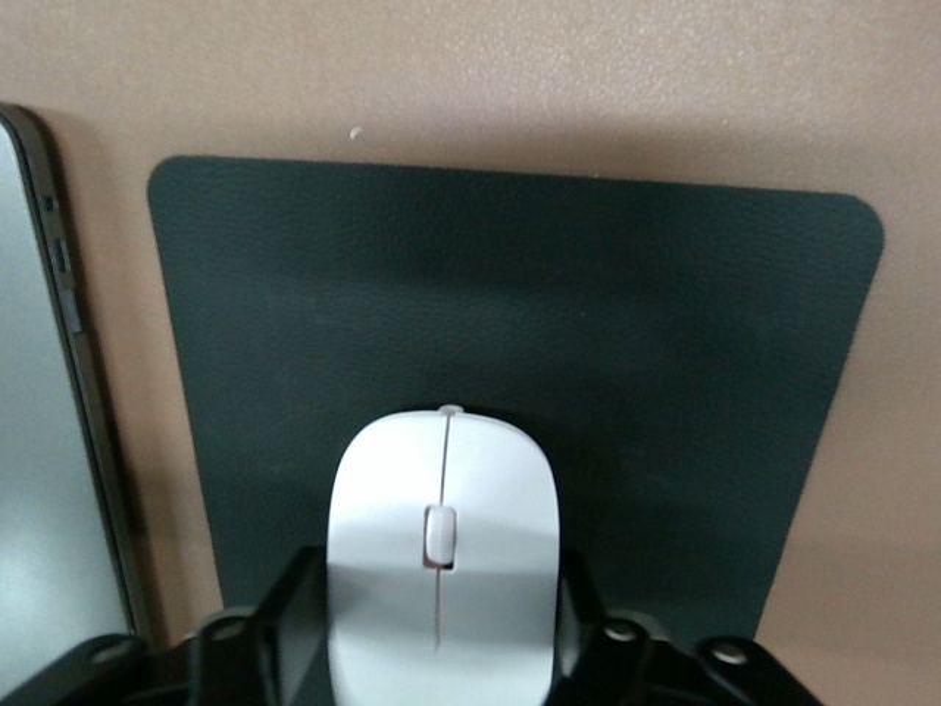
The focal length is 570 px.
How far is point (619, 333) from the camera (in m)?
0.13
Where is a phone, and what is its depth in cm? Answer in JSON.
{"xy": [69, 584], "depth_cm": 17.8}
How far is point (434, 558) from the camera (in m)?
0.14
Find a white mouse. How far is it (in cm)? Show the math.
Location: (443, 533)
Edges: (327, 555), (557, 555)
Size in pixels = 557 - 327 = 230 px
Actual size ≈ 5.6 cm
Depth = focal length * actual size / size in pixels = 570 * 5.6 / 230 = 13.9 cm
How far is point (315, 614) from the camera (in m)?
0.15
